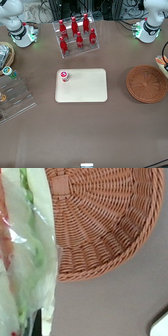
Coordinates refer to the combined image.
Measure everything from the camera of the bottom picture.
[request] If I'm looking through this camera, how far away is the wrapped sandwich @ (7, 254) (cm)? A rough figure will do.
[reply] 15 cm, roughly.
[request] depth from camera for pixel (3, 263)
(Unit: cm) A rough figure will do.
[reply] It's roughly 14 cm from the lens.
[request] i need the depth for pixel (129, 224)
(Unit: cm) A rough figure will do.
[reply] It's 48 cm away.
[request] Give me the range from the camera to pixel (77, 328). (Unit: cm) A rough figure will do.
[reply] About 62 cm.
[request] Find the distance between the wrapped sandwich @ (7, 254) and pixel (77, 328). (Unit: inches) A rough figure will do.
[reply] Around 19 in, point to point.
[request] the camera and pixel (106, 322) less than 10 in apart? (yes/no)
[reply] No
